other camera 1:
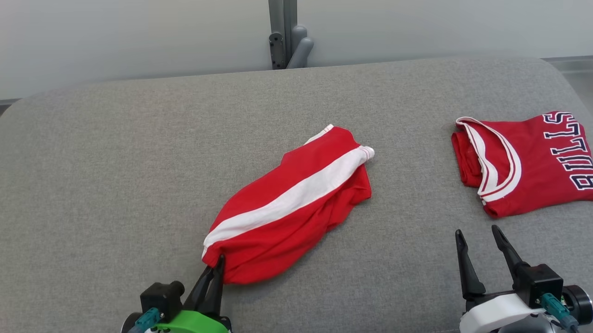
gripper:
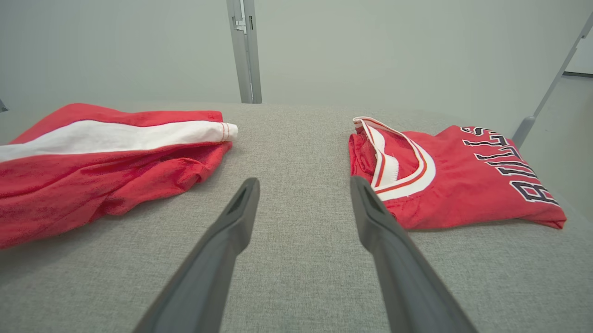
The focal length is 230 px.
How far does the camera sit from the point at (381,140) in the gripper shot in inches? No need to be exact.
about 11 inches

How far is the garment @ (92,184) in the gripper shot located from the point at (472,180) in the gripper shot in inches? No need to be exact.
about 14 inches

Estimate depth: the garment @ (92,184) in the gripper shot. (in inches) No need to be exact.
about 8 inches

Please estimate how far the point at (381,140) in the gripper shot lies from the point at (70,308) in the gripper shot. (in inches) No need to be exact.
about 13 inches

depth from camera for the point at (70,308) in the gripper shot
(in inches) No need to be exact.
about 6 inches

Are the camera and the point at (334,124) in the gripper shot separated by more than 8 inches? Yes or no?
yes

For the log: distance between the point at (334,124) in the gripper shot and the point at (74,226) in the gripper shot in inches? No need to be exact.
about 13 inches

